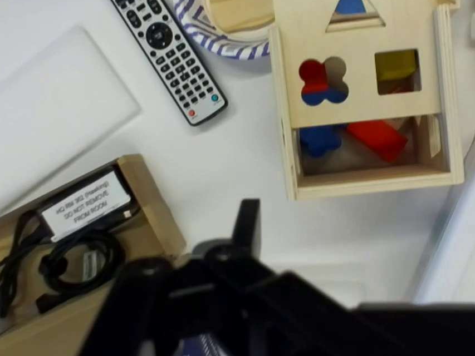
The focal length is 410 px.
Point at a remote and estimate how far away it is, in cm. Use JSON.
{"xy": [145, 11], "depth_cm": 44.4}
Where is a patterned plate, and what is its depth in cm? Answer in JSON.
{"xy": [214, 36], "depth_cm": 43.3}
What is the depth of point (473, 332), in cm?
8.8
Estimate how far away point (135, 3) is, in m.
0.45
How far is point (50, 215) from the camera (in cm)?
45.7
